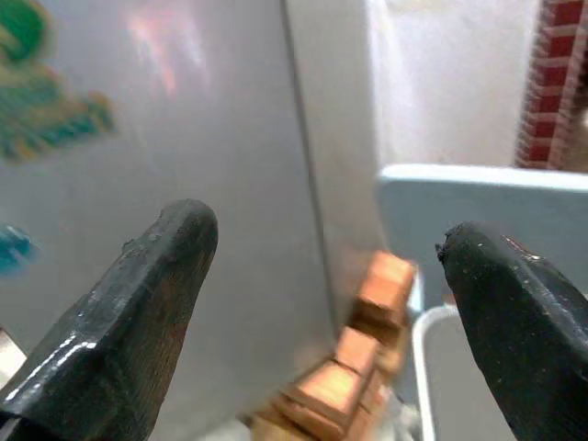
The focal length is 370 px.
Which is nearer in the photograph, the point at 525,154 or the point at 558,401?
the point at 558,401

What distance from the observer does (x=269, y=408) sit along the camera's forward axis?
0.87 m

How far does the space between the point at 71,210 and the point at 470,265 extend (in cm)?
43.8

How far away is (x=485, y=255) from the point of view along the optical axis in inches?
3.16

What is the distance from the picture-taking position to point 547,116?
702 millimetres

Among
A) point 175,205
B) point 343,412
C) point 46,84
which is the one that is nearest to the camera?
point 175,205

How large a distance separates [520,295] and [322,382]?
2.528ft

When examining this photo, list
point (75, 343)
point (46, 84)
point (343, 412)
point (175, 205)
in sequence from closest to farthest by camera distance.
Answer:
point (75, 343)
point (175, 205)
point (46, 84)
point (343, 412)

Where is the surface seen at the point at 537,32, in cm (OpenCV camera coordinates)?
(42.8, -32.0, 64.2)

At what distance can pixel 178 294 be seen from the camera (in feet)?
0.25

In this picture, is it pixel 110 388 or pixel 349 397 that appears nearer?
pixel 110 388

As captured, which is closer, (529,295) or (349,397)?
(529,295)

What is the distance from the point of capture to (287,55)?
0.48 m

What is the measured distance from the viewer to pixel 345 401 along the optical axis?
71.1 centimetres

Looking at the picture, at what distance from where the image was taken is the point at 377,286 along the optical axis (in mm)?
920

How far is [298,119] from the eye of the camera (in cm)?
51.8

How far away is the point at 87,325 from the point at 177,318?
2.3cm

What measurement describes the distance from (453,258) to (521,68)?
0.75 meters

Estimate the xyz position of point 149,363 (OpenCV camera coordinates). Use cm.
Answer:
(-2.6, 2.7, 6.7)

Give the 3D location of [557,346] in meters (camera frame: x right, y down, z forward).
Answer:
(0.044, 0.022, 0.060)

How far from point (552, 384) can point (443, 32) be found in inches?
31.43

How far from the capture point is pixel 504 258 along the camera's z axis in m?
0.07
